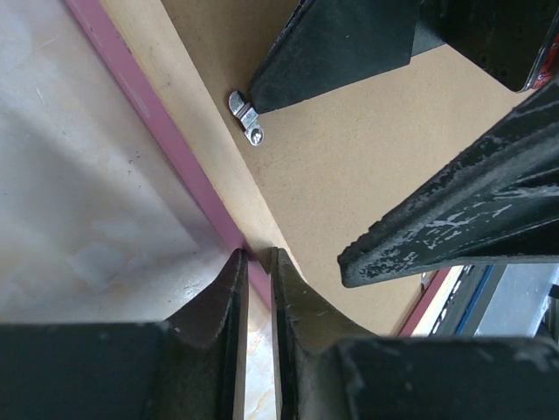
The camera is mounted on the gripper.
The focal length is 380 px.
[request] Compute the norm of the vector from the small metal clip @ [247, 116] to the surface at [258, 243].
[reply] They're about 4.8 cm apart.
